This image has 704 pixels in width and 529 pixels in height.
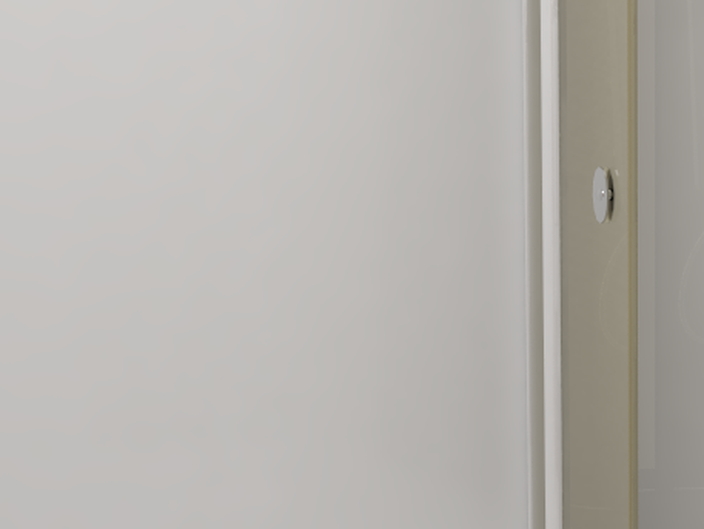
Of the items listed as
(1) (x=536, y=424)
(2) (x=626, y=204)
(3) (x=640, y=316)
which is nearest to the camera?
(2) (x=626, y=204)

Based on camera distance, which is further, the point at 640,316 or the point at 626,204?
the point at 640,316

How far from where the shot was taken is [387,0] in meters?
3.17

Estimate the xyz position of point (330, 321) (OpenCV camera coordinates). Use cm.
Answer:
(-5, 13, 317)

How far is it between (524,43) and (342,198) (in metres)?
0.53

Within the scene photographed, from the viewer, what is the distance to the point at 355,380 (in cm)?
319

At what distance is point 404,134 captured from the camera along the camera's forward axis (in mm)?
3183

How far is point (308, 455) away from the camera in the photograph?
318 cm

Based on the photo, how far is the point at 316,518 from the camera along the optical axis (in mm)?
3185

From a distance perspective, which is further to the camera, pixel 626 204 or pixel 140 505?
pixel 140 505

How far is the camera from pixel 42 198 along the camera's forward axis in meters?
3.09

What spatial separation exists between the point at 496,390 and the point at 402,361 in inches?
9.3

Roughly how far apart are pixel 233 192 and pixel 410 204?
0.41 meters

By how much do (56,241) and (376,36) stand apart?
0.86 metres

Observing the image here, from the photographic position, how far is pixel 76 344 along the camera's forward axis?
3107 mm

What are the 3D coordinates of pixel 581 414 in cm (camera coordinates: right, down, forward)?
(47, 31, 279)

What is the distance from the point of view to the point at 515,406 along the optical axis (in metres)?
3.23

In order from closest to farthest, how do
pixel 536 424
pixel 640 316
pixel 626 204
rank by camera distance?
1. pixel 626 204
2. pixel 536 424
3. pixel 640 316

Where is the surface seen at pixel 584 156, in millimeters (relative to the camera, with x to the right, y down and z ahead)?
(460, -211, 2755)

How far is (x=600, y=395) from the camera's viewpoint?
2732 millimetres

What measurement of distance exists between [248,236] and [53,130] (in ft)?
1.64

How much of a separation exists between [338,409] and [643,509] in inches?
30.4
